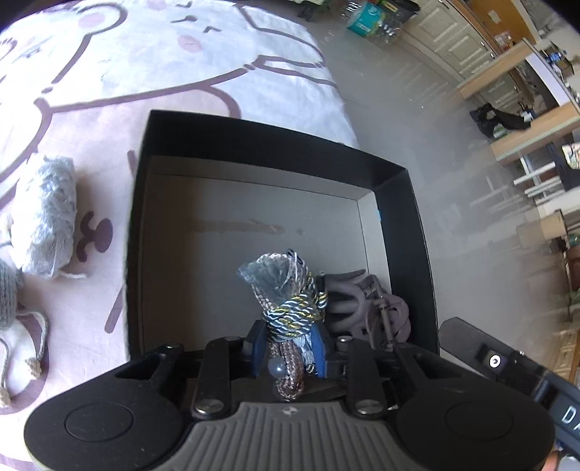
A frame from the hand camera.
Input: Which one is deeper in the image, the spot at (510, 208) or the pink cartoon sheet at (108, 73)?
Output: Of the pink cartoon sheet at (108, 73) and the spot at (510, 208), the camera is farther from the spot at (510, 208).
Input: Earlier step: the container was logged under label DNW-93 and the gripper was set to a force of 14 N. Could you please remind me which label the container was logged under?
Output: The container was logged under label DNW-93.
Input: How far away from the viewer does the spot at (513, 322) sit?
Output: The distance from the camera to the spot at (513, 322) comes out to 79.5 centimetres.
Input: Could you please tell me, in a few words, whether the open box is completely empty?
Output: No, it holds some items.
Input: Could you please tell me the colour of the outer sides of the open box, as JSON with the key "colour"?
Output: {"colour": "black"}
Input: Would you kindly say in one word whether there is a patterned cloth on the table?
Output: Yes
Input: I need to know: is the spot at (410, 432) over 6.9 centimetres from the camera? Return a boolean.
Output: False
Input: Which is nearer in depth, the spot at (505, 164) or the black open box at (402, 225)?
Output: Of the spot at (505, 164) and the black open box at (402, 225), the one in front from the camera's view is the black open box at (402, 225).
